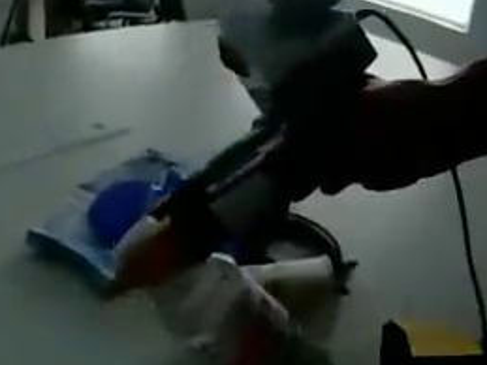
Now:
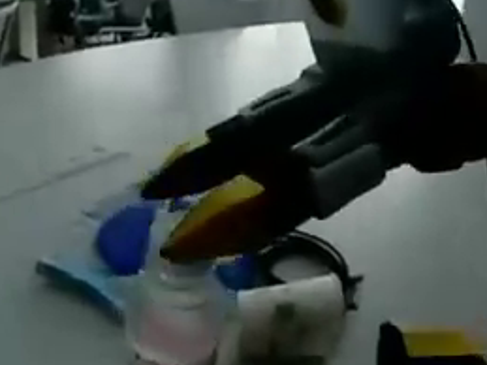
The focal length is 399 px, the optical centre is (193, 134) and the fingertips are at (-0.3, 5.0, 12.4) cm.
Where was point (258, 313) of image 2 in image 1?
[247, 289]
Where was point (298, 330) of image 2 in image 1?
[287, 307]
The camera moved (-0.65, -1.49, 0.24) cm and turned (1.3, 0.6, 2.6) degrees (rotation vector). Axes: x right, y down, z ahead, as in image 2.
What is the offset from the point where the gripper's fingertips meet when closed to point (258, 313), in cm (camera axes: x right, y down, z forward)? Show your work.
In image 1: (247, 289)
Lens distortion: too large to triangulate
Depth by eye ≈ 30.0 cm
Right of the camera ≈ 5.3 cm
Down from the camera ≈ 14.6 cm
From the fingertips = (right, down, depth) - fingertips = (5.3, 14.6, 30.0) - (-0.3, 5.0, 12.4) = (5.6, 9.6, 17.6) cm
If I closed now, would that point be between the fingertips? no
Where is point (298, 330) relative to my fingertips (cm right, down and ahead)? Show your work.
In image 1: (287, 307)
Lens distortion: too large to triangulate
Depth by eye ≈ 29.3 cm
Right of the camera ≈ 8.7 cm
Down from the camera ≈ 16.2 cm
From the fingertips = (right, down, depth) - fingertips = (8.7, 16.2, 29.3) - (-0.3, 5.0, 12.4) = (9.0, 11.2, 16.9) cm
If I closed now, would that point be between the fingertips? no
